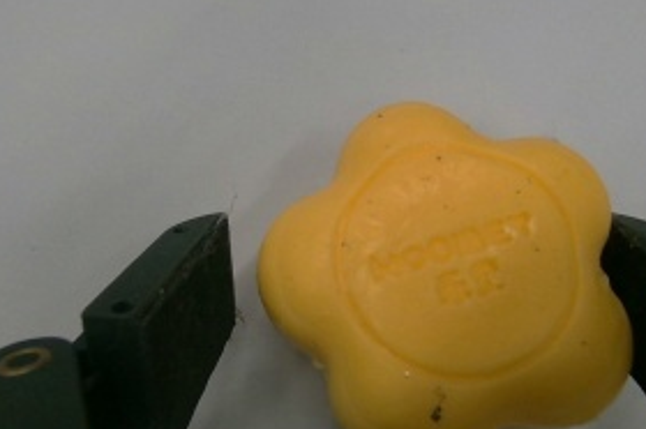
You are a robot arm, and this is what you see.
- how wide would u say the yellow flower-shaped soap bar is
Answer in a sentence.
- I'd put it at 5.8 cm.
- Camera-to-yellow flower-shaped soap bar range? Answer in a sentence.
- It's about 7.9 cm away.
